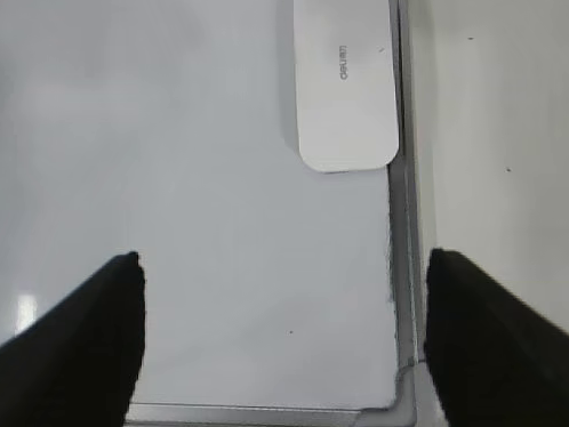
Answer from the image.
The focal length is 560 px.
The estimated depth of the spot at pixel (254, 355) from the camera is 36 cm.
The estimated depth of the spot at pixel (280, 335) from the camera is 36 cm.
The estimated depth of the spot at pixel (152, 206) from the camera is 38 cm.
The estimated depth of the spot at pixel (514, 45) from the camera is 37 cm.
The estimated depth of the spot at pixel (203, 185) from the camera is 38 cm.
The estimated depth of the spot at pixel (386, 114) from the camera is 34 cm.
